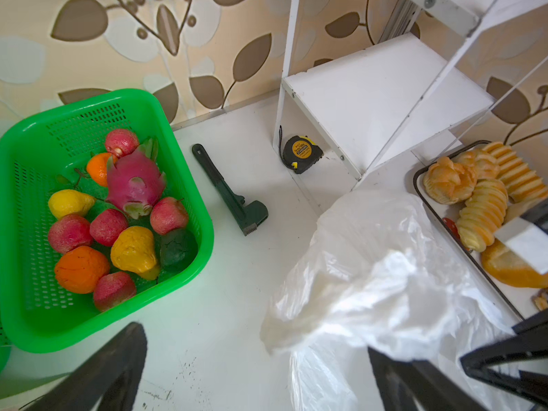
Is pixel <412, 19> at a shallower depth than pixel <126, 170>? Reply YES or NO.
NO.
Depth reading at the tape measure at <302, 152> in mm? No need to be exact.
477 millimeters.
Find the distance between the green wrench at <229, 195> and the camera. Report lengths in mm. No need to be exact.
441 millimeters.
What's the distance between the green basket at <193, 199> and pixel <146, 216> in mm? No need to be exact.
123 millimeters.
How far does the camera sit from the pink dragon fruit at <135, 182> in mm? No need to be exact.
344 millimeters.
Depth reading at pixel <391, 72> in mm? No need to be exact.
400 millimeters.
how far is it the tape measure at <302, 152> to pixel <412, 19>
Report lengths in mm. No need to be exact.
487 millimeters.
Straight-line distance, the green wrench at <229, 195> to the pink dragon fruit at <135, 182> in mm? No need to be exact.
163 millimeters.
